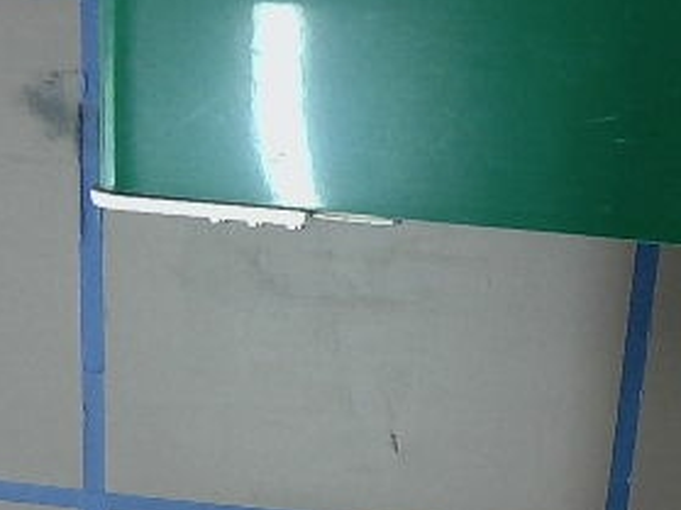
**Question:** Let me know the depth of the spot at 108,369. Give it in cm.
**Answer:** Roughly 53.1 centimeters from the viewpoint.

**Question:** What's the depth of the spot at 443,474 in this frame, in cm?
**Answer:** Roughly 51.6 centimeters from the viewpoint.

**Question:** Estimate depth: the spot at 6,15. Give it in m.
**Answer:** Roughly 0.494 meters.

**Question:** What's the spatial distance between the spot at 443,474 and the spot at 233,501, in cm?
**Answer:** About 9.9 centimeters apart.

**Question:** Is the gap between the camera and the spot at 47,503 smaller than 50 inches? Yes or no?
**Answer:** yes

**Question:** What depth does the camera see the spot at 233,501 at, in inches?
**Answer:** I'd say 21.2 inches.

